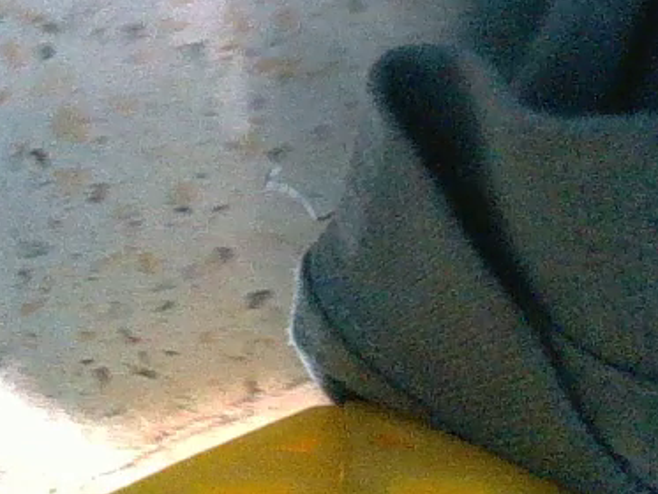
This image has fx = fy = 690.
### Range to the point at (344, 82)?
85 mm

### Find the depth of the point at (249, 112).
82 mm

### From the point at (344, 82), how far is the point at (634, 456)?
52 mm

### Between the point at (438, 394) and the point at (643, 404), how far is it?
23 mm

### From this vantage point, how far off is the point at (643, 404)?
65 mm

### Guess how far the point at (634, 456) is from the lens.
68 mm

